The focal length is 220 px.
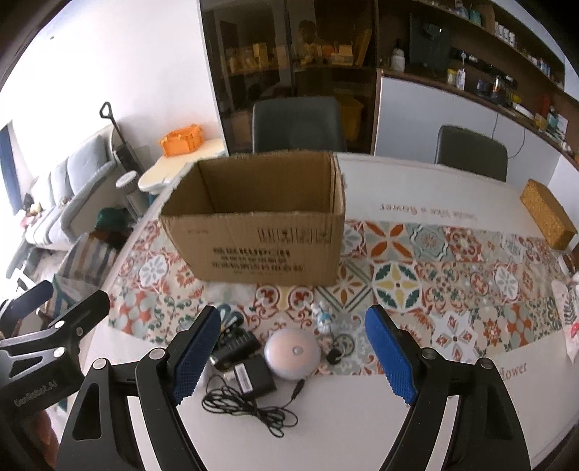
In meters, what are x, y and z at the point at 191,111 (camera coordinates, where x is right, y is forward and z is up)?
(-0.745, 1.293, 1.021)

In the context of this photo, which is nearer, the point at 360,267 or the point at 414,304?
the point at 414,304

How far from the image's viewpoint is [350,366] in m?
0.26

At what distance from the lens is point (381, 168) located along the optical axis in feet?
1.84

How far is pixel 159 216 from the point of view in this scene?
0.811 feet

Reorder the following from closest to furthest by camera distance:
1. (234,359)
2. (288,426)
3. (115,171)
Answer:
(288,426), (234,359), (115,171)

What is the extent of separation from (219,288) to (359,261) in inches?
9.39

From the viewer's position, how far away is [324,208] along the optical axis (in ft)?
1.29

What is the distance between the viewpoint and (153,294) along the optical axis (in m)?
0.35

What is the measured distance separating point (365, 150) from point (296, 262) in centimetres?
116.7

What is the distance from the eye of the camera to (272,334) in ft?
0.98

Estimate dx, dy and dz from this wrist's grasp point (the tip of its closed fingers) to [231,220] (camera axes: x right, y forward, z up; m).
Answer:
(-0.068, 0.106, 0.068)

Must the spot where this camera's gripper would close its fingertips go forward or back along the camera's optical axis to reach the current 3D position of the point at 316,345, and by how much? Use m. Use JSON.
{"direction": "forward", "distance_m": 0.129}

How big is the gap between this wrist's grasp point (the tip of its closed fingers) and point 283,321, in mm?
193

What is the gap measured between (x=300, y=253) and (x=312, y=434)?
0.23 meters

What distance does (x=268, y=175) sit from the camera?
1.141 ft

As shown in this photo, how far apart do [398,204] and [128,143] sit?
1971 mm

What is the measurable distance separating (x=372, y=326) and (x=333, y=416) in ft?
0.67

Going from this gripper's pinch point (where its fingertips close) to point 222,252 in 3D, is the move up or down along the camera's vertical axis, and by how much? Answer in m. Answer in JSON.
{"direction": "up", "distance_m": 0.033}

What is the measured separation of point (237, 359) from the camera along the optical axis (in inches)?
10.35

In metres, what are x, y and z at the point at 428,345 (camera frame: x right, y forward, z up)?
(0.198, 0.260, -0.140)

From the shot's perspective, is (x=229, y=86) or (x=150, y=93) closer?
(x=229, y=86)

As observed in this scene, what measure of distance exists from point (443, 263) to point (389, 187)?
0.24 meters

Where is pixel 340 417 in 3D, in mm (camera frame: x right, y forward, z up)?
(59, 215, -209)

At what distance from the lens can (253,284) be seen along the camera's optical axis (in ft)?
1.15

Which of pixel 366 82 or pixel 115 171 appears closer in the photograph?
pixel 366 82

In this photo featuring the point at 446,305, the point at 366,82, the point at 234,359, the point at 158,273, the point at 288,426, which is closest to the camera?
the point at 288,426
